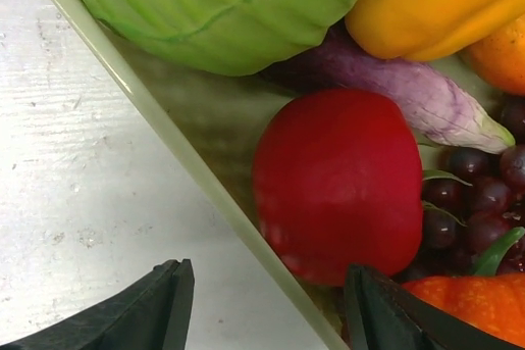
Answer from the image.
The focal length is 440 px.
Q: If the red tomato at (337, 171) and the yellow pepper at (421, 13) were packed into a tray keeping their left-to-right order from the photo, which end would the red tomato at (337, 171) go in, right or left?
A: left
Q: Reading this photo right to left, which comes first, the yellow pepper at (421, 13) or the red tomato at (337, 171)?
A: the yellow pepper
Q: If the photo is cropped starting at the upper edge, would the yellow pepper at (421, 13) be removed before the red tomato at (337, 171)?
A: yes
